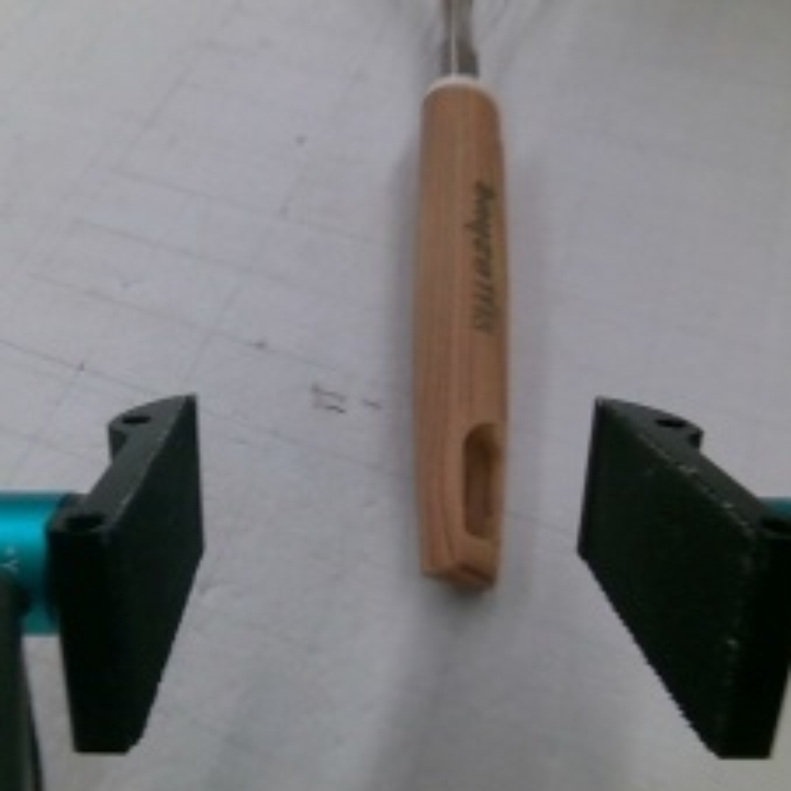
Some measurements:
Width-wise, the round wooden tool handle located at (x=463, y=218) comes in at 2 cm.
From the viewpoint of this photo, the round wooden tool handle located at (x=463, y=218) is 16 cm away.
